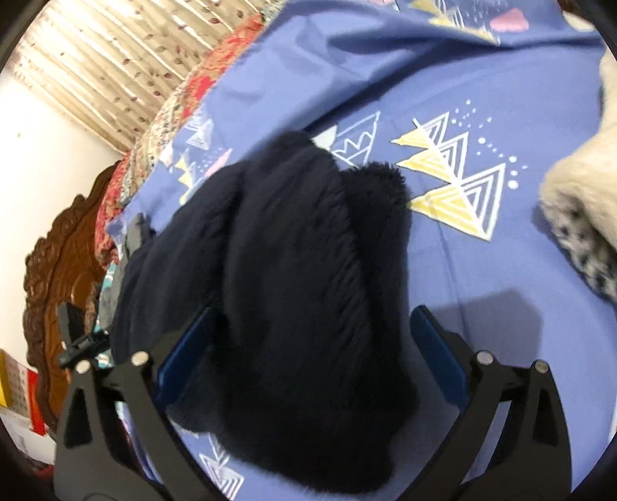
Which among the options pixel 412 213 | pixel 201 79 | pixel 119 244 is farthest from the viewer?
pixel 119 244

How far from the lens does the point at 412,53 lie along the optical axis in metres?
0.20

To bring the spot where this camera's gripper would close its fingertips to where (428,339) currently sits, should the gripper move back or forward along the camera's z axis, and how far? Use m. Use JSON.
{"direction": "back", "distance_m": 0.040}

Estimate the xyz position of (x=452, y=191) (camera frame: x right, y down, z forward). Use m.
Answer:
(0.106, -0.040, 0.153)

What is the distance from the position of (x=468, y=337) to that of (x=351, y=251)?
8.9 cm

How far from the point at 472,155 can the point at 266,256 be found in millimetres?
174

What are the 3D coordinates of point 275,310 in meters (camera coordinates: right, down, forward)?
(-0.017, 0.032, 0.110)

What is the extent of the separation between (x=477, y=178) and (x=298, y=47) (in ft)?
0.90

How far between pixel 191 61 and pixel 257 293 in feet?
3.89

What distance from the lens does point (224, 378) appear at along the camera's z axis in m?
0.10

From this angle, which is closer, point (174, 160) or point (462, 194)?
point (462, 194)

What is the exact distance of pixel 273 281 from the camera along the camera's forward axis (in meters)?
0.12

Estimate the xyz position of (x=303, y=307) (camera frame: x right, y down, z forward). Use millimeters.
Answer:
(-4, 30, 110)

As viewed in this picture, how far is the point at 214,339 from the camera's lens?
0.10 metres

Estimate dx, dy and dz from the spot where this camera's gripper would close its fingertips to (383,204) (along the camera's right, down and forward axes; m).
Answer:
(0.048, -0.064, 0.028)

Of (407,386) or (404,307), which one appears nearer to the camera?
(407,386)

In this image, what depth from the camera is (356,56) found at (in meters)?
0.22

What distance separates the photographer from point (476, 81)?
0.16 meters

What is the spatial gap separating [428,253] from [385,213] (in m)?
0.04

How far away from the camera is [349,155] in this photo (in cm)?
24.1

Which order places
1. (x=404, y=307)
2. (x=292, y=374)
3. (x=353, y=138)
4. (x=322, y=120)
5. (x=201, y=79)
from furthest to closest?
(x=201, y=79), (x=322, y=120), (x=353, y=138), (x=404, y=307), (x=292, y=374)

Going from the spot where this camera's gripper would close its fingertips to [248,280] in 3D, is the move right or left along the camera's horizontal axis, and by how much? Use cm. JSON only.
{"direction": "left", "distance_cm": 3.3}

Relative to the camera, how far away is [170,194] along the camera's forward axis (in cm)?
46.6

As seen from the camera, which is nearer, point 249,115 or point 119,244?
point 249,115

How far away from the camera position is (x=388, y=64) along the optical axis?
0.21m

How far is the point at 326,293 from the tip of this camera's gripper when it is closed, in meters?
0.02

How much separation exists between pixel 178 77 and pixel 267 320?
1255mm
